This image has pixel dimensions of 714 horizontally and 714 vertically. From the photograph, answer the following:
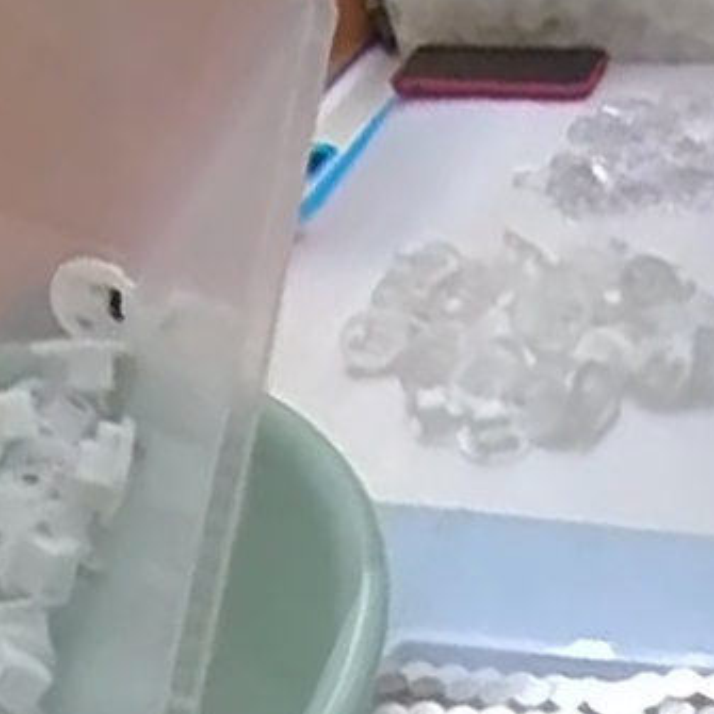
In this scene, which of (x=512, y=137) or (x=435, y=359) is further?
(x=512, y=137)

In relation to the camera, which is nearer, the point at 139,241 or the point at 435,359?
the point at 139,241

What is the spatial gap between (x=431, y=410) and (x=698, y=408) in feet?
0.399

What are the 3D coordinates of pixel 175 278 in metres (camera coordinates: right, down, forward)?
(-0.061, -0.026, 0.557)

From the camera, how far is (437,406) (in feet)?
2.446

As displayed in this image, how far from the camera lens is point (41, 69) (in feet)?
1.673

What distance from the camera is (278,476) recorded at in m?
0.517

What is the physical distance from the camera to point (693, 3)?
1.026 m

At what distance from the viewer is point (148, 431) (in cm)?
50.0

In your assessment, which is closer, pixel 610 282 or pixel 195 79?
pixel 195 79

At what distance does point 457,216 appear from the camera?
2.932ft

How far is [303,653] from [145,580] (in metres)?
0.070

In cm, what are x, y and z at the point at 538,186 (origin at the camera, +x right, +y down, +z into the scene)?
(10.3, -9.7, 92.7)

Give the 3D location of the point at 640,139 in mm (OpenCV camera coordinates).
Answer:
(167, -128, 956)

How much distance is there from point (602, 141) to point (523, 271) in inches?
7.42

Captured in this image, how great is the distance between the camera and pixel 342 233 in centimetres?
88.7

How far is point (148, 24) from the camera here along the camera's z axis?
0.485 metres

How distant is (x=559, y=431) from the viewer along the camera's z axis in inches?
28.63

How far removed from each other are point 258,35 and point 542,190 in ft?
1.540

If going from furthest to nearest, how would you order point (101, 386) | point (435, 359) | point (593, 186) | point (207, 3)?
point (593, 186) → point (435, 359) → point (101, 386) → point (207, 3)

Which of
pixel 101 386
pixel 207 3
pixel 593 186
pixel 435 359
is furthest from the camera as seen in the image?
pixel 593 186

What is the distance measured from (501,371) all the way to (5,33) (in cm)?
30.8

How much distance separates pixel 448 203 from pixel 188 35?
43.8 cm
